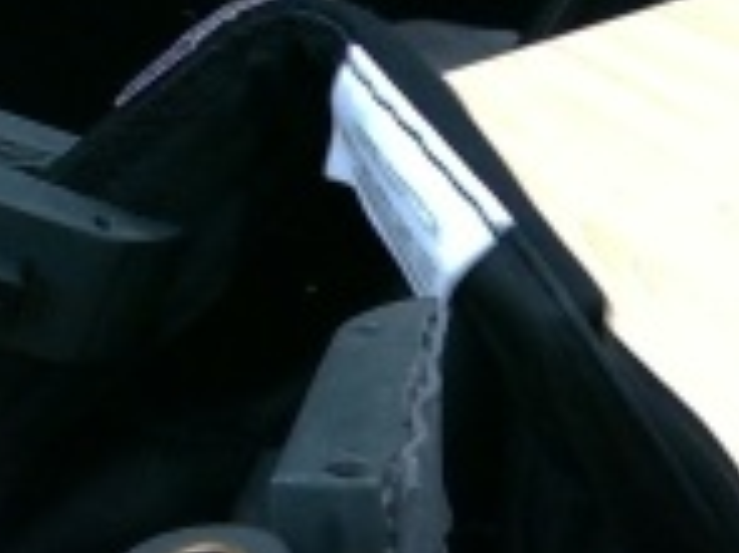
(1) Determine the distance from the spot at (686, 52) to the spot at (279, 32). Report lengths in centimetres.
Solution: roughly 42.4 cm
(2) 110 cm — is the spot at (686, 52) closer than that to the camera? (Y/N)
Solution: Y
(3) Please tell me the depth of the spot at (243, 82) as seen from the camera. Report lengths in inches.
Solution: roughly 6.9 in
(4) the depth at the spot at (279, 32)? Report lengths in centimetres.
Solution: roughly 17.3 cm
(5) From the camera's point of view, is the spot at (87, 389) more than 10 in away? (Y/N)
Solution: N
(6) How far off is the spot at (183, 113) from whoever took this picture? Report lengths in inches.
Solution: roughly 6.8 in
